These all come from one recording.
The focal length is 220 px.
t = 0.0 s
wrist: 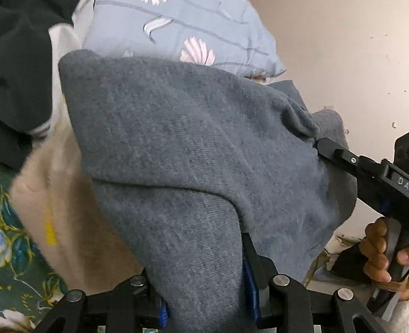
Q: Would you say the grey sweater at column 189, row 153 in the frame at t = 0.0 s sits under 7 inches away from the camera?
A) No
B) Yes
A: B) Yes
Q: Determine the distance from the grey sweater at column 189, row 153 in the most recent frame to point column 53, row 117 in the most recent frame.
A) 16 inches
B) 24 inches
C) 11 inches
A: C) 11 inches
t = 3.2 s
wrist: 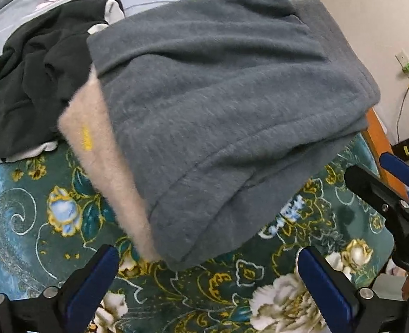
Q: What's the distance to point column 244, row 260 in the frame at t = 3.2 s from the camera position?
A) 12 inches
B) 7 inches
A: A) 12 inches
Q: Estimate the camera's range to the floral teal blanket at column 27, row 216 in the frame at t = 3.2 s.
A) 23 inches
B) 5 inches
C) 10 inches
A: C) 10 inches
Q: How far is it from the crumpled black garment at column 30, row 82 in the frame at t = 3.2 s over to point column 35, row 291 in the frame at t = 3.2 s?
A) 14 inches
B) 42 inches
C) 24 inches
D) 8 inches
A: A) 14 inches
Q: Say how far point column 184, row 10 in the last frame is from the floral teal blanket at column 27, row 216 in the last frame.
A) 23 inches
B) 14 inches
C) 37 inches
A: B) 14 inches
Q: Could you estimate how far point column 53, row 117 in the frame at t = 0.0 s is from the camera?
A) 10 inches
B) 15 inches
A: A) 10 inches
